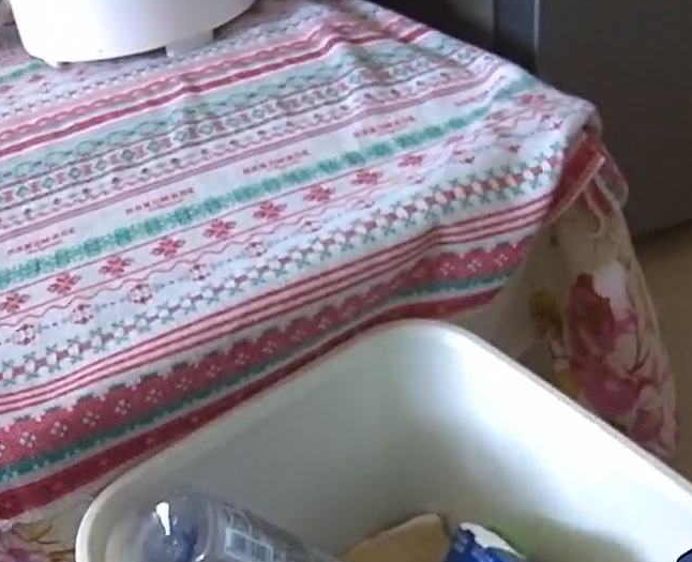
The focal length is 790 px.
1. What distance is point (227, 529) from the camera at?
Its depth is about 32.7 cm.
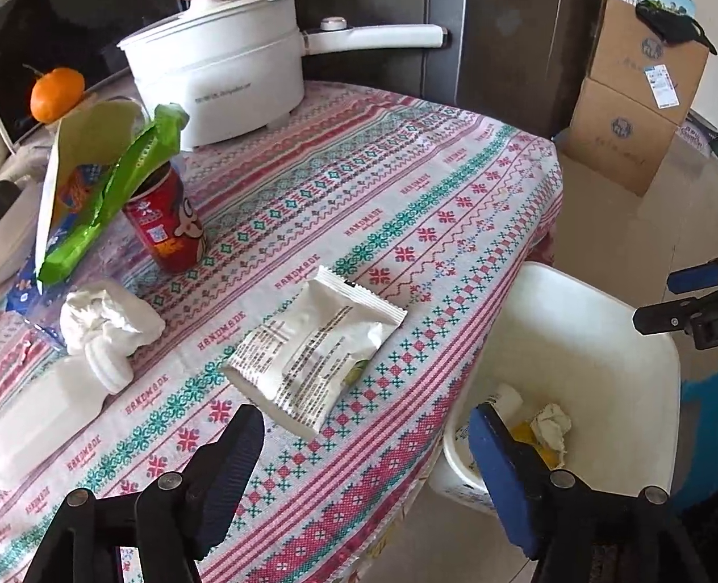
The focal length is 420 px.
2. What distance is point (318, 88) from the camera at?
Its depth is about 47.9 cm.
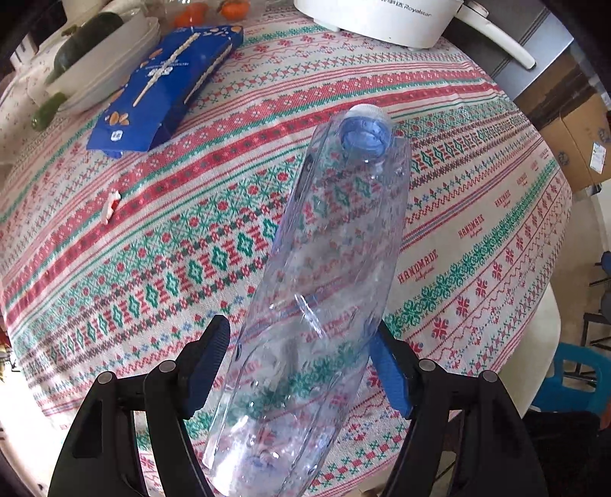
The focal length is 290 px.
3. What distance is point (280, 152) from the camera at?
Its depth is about 15.8 cm.
